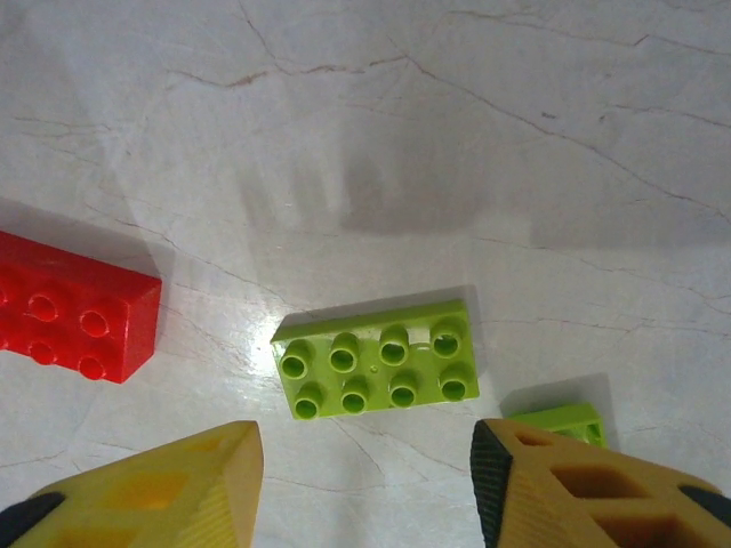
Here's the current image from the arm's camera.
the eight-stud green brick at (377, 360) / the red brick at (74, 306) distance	0.095m.
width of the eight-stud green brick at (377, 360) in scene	0.032m.
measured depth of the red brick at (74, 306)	0.137m.
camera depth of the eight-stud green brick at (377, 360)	0.143m.
